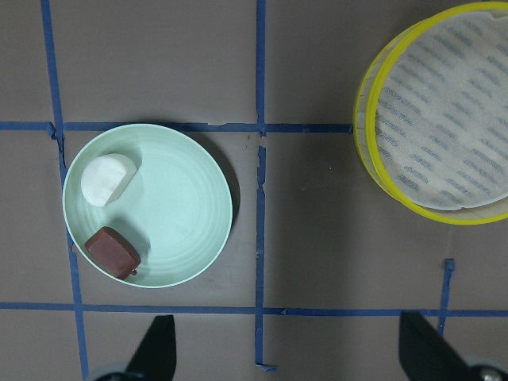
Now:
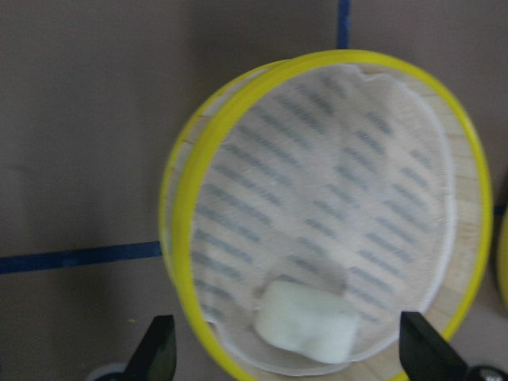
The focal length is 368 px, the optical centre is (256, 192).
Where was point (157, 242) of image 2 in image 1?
[350, 124]
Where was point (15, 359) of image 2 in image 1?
[275, 178]
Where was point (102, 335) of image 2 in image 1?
[316, 173]
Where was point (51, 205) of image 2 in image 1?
[301, 99]
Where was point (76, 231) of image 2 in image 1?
[311, 113]
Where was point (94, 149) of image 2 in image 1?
[325, 70]
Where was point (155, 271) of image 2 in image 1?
[347, 141]
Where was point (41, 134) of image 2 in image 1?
[301, 61]
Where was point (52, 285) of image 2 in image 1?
[296, 141]
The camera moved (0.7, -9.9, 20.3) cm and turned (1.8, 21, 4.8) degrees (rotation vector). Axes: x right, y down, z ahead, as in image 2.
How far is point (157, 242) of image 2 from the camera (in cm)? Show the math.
Match in image 1: (350, 124)
Lens distortion: small
Corrected for the turn = (350, 124) rotated by (-1.8, -21, -4.8) degrees = (208, 136)
Parallax in y = 136 - 242 = -106 px
Pixels from centre = 136 - 192 = -56 px
Depth = (focal length · move down - pixels from centre · move ahead) / parallax = (368 · (-9.9) - (-56) · 20.3) / (-106) = (-3643.2 - (-1136.8)) / (-106) = -2506.4 / (-106) = 23.6 cm
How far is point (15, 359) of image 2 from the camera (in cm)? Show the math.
Match in image 1: (275, 178)
Lens distortion: small
Corrected for the turn = (275, 178) rotated by (-1.8, -21, -4.8) degrees = (135, 194)
Parallax in y = 194 - 359 = -165 px
Pixels from centre = 194 - 192 = 2 px
Depth = (focal length · move down - pixels from centre · move ahead) / parallax = (368 · (-9.9) - 2 · 20.3) / (-165) = (-3643.2 - 40.6) / (-165) = -3683.8 / (-165) = 22.3 cm
